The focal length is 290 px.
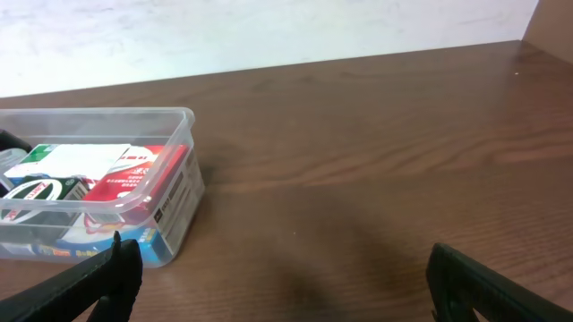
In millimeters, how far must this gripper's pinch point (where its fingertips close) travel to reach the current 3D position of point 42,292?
61

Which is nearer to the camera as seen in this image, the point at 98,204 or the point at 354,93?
the point at 98,204

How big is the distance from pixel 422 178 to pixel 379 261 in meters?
0.120

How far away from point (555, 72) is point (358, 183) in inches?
16.52

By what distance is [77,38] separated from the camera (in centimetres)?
52.8

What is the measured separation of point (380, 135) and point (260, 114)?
0.599 ft

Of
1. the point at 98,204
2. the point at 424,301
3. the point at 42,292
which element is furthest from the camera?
the point at 424,301

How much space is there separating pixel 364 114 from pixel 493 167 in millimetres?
174

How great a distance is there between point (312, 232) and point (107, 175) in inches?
7.81

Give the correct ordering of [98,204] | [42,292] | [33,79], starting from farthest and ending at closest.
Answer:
[33,79] → [98,204] → [42,292]

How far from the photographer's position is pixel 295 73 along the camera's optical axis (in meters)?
0.549

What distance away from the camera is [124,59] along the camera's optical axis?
55.8 cm

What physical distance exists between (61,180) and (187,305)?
17.9 centimetres

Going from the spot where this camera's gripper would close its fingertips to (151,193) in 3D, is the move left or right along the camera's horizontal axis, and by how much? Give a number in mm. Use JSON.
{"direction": "left", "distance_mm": 101}

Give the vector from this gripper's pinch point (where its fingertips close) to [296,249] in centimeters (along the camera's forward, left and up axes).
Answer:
(17.2, -1.2, -4.8)

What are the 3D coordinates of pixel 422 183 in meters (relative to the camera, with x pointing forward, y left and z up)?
(0.313, -0.149, -0.026)

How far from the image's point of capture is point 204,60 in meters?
0.570

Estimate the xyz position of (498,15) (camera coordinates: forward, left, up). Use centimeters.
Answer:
(54.8, -40.9, 27.5)

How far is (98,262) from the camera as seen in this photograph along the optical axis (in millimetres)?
75

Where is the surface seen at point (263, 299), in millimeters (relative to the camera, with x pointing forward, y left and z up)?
(235, 16, -113)

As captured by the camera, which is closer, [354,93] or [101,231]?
[101,231]

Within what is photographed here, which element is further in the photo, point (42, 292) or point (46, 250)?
point (46, 250)

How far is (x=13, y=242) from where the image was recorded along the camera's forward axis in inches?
10.04

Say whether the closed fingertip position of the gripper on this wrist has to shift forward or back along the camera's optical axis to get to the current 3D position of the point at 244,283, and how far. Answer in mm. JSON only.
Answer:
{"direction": "forward", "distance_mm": 152}

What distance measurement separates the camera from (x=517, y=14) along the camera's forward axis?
0.549 meters

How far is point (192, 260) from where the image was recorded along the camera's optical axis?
268mm

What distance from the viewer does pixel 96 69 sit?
0.567 m
